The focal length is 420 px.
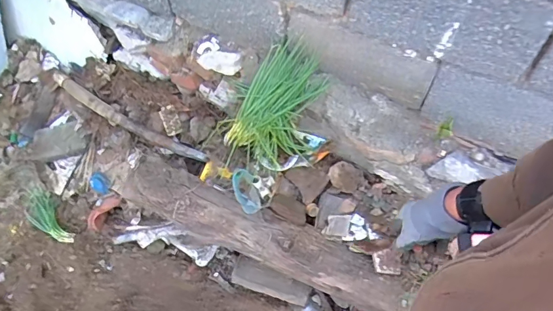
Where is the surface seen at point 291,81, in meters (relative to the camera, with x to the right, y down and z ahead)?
(0.039, -0.190, 1.065)

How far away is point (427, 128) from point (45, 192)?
133.3 centimetres

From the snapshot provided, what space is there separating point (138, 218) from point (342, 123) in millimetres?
766

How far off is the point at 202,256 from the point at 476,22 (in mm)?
1029

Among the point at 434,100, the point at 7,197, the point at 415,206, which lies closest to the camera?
the point at 415,206

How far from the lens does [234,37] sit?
3.966 ft

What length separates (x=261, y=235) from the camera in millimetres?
1114

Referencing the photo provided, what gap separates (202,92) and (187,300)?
2.212ft

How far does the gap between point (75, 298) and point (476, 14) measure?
1.385m

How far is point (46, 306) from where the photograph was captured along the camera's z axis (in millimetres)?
1336

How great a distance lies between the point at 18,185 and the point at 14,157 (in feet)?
0.373

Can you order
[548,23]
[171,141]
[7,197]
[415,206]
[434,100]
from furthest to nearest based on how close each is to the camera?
[7,197], [171,141], [434,100], [548,23], [415,206]

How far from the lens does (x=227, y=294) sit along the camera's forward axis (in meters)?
1.345

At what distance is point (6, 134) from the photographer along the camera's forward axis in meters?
1.577

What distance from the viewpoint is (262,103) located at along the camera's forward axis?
1.087 m

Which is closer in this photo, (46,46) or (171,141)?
(171,141)

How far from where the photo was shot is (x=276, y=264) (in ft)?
3.695

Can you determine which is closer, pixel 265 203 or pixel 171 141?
pixel 265 203

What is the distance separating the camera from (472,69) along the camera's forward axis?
904 millimetres

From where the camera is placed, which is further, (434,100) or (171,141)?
(171,141)

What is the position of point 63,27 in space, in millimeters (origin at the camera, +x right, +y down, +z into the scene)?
(-772, -465, 1509)

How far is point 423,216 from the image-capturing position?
23.25 inches

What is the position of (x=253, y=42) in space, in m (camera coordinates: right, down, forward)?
(-0.064, -0.321, 1.182)
